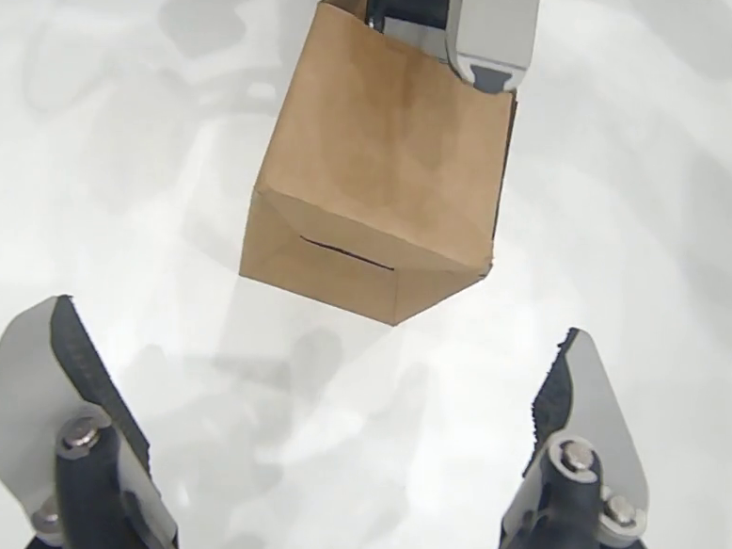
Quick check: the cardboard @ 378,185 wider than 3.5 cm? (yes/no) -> Yes
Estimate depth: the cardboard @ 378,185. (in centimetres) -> 14.1 cm
